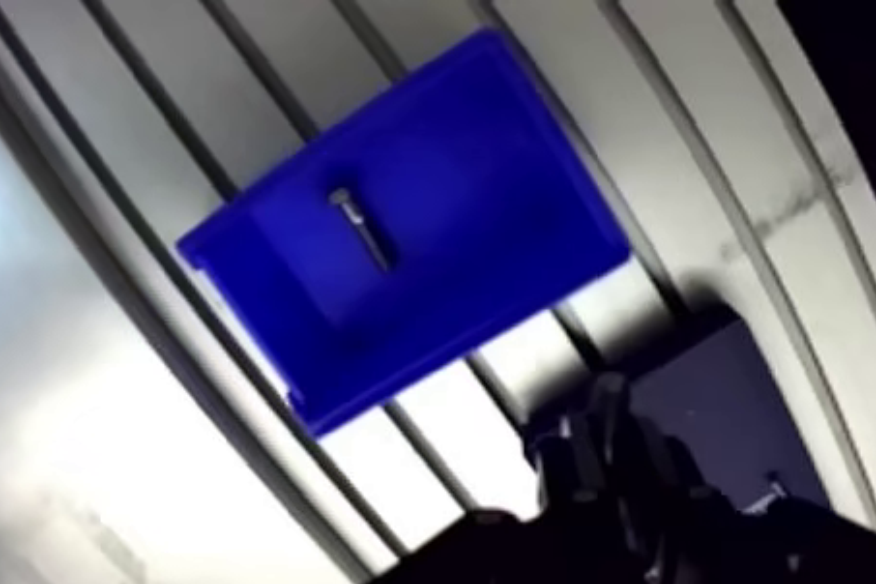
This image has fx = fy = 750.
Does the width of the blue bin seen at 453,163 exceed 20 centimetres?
No
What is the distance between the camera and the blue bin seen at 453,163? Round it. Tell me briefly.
The distance from the camera to the blue bin seen at 453,163 is 13 inches.
